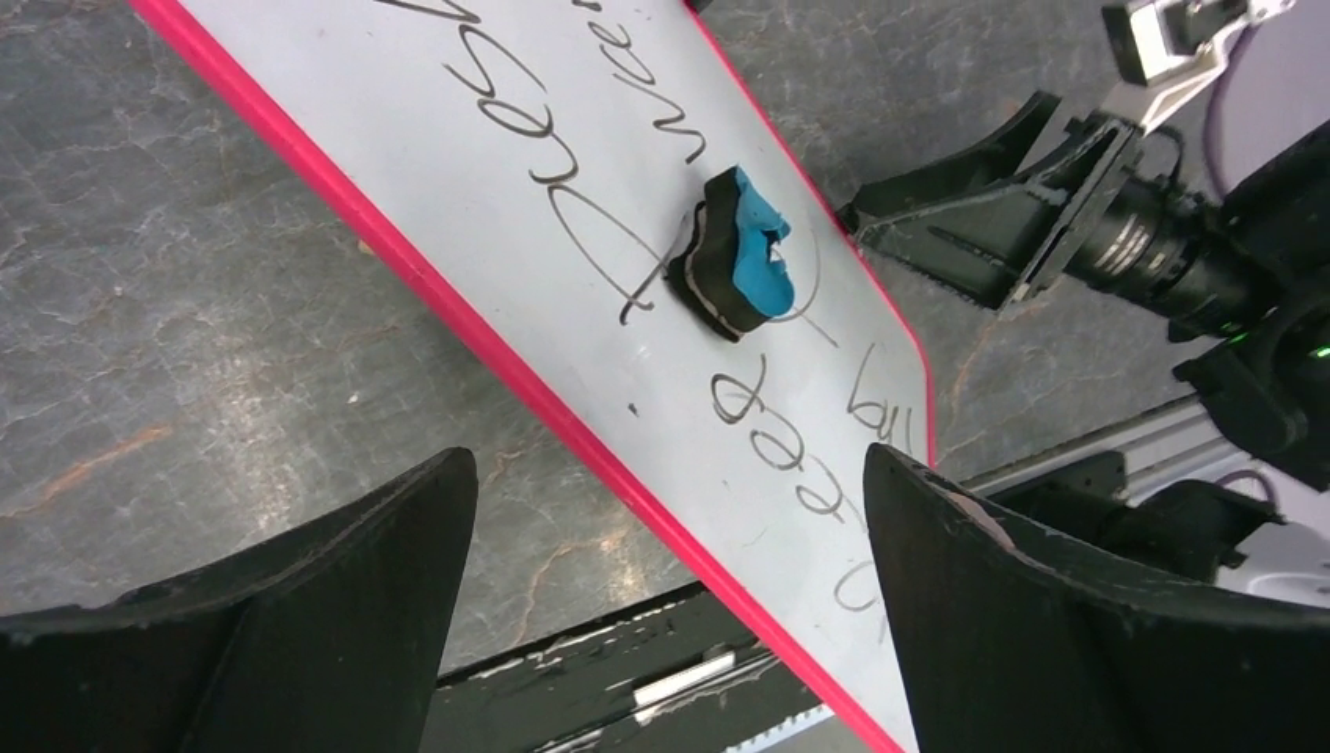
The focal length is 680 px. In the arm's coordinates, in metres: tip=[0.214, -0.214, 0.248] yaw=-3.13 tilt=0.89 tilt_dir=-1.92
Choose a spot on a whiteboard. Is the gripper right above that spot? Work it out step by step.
Whiteboard: pixel (510, 132)
Going straight down, the gripper lands at: (613, 439)
Gap right in the image ~ -0.018 m
Gap up in the image ~ 0.088 m
Image right, in the arm's axes = (cos(yaw), sin(yaw)) = (cos(-3.13), sin(-3.13)) = (-1.000, -0.012)
Image up, in the arm's axes = (-sin(yaw), cos(yaw)) = (0.012, -1.000)
Move = gap right * image right + gap up * image up = -0.018 * (-1.000, -0.012) + 0.088 * (0.012, -1.000) = (0.019, -0.088) m
Target = tip + move = (0.214, -0.214) + (0.019, -0.088) = (0.233, -0.302) m
Length of the move = sqrt(0.019**2 + (-0.088)**2) = 0.090 m
Lined up (within 0.02 m)? 0.090 >= 0.02, so no
